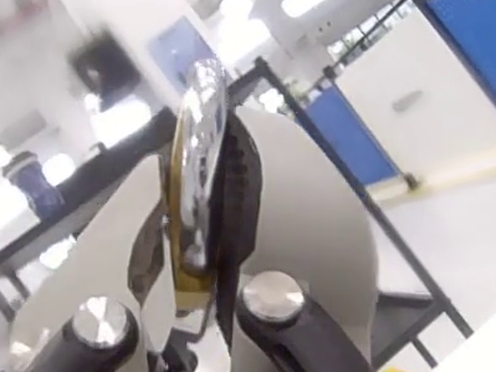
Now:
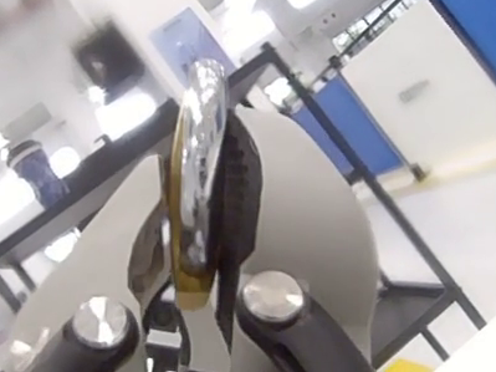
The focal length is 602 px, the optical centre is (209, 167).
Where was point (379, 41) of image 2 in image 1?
[374, 51]
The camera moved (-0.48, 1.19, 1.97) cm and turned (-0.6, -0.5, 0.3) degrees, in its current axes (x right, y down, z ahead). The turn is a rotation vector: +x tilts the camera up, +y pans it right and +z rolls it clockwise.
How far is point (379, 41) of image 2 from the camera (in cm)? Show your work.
Match in image 1: (374, 51)
Lens distortion: small
With the camera's turn undone = (374, 51) rotated by (0.6, 0.5, -0.3) degrees = (379, 43)
Disparity in y = 43 - 41 = 2 px, too small to triangulate
Estimated depth: about 389.1 cm
